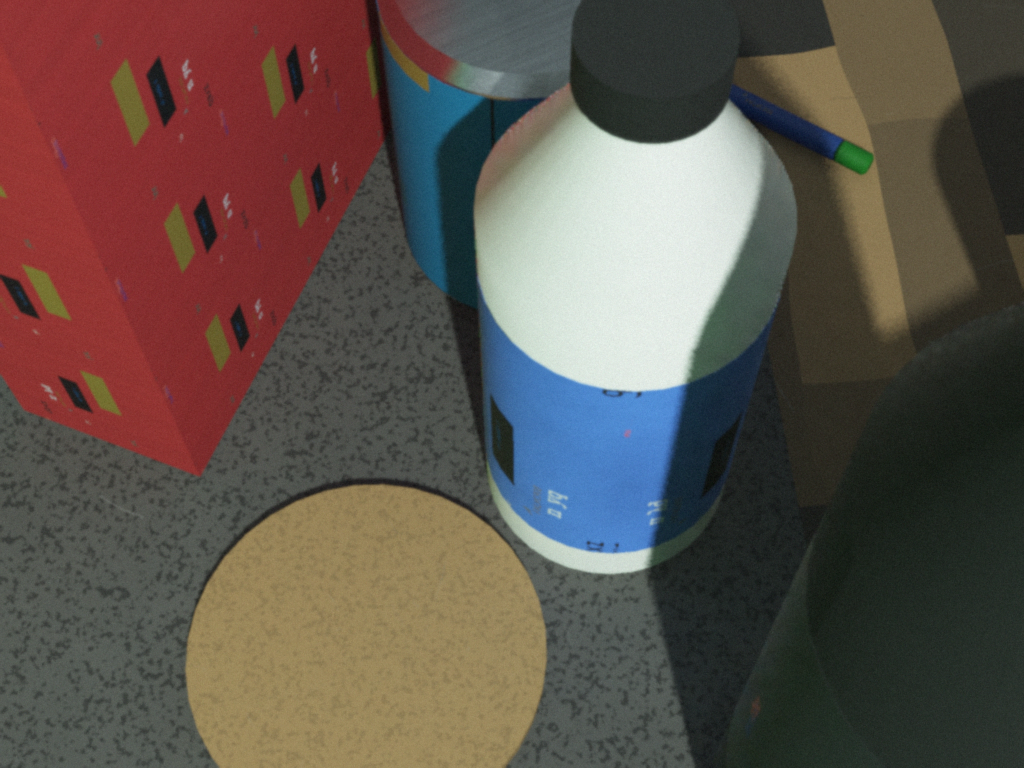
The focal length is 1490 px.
Input: Is it the case that the bottle at x=627, y=287 lies farther from the camera than the point at x=293, y=210? Return a boolean.
Output: False
Input: I want to know how far the bottle at x=627, y=287 is from the point at x=714, y=253. Measure in inches.
Output: Estimated: 0.7 inches.
Input: Which object, the point at x=453, y=591 or the point at x=627, y=213, has more distance to the camera?
Output: The point at x=453, y=591 is further away.
Input: What's the z-distance of the point at x=2, y=594 from the camera, in inches?
Output: Estimated at 16.0 inches.
Input: Checking: how far is the point at x=299, y=561 from my camera right now, in inches?
Output: 16.0 inches or so.
Input: which is nearer, the point at x=714, y=253 or the point at x=522, y=735
Output: I'd say the point at x=714, y=253.
